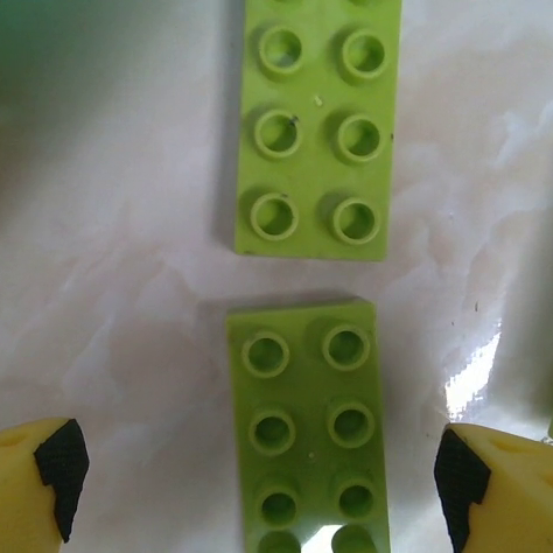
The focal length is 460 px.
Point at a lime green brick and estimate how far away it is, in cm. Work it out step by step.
Position in the image: (322, 51)
Edges: (241, 120), (393, 127)
Span in pixels = √((393 − 241)² + (127 − 120)²) = 152 px
True span ≈ 3.1 cm
Depth = focal length × true span / span in pixels = 460 × 3.1 / 152 = 9.4 cm
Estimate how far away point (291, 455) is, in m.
0.097
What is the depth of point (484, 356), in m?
0.107
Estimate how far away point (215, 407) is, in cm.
10.6
